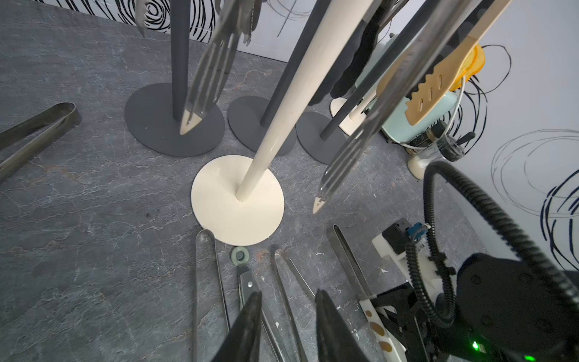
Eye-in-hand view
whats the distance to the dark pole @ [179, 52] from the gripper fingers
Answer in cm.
Roughly 27.1 cm.

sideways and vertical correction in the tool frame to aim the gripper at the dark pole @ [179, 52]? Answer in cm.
Left by 12.6 cm, up by 10.9 cm.

